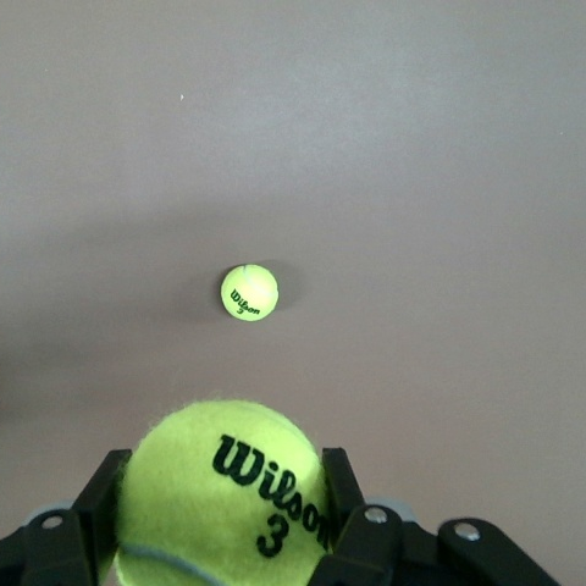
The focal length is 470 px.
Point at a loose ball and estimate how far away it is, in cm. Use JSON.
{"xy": [249, 293], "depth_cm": 54.2}
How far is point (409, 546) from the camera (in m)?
0.107
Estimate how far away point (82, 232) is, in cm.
57.5
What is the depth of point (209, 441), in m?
0.126
